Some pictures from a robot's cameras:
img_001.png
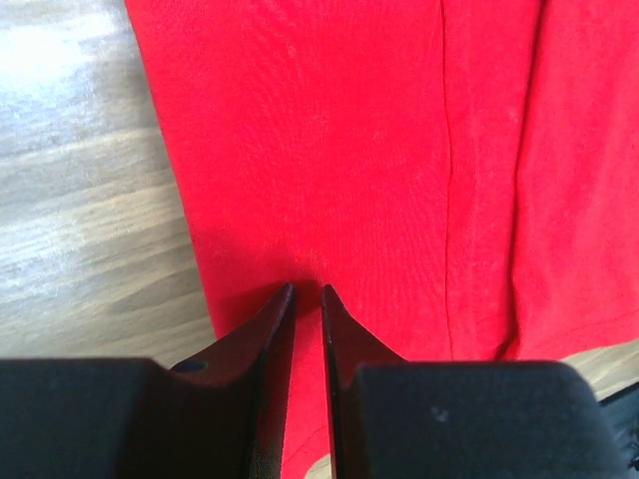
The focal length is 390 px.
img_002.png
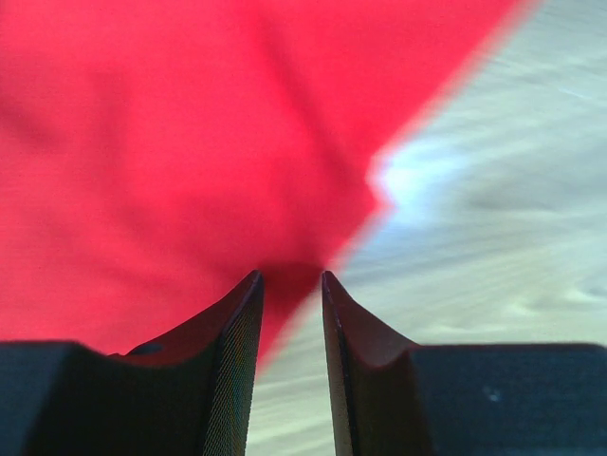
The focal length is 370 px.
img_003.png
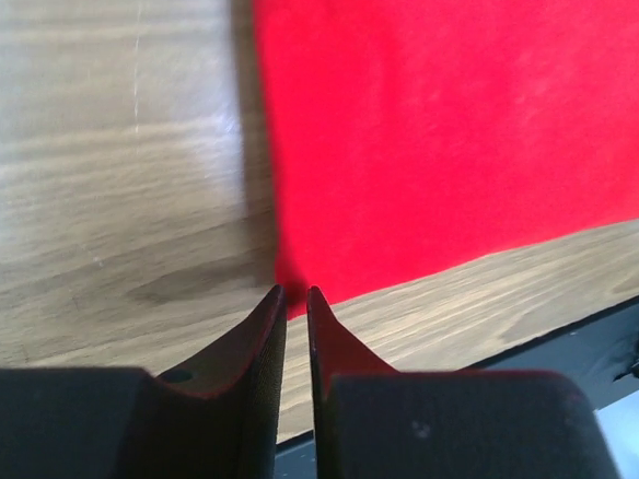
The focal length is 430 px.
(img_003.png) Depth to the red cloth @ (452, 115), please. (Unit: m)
Depth: 0.160 meters.
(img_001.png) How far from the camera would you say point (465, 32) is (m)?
0.138 meters.
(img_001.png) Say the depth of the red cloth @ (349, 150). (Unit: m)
Its depth is about 0.139 meters.
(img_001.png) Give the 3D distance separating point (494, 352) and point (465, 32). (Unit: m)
roughly 0.156 meters
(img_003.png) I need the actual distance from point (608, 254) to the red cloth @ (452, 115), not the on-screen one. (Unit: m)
0.191 meters
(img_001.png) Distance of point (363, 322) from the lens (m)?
About 0.169 meters from the camera.
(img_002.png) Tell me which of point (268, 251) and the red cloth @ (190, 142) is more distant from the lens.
Point (268, 251) sits farther back.
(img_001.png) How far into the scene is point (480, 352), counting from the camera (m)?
That's 0.204 meters.
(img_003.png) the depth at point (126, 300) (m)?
Maybe 0.144 meters.
